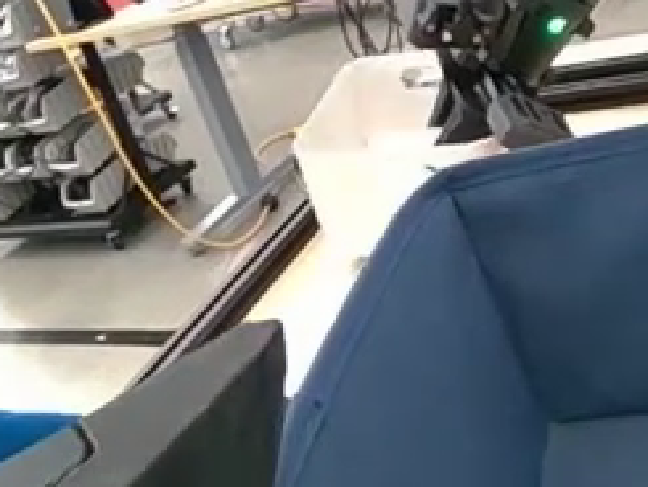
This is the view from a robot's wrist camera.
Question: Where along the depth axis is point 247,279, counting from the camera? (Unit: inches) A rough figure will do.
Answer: About 24 in.

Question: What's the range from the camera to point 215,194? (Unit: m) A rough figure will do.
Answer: About 3.30 m.

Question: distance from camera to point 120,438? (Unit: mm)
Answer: About 75 mm.

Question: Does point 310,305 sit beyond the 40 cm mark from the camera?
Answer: Yes.

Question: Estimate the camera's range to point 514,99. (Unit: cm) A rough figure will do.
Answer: About 51 cm.

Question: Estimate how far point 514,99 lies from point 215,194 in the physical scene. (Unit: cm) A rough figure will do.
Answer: About 284 cm.

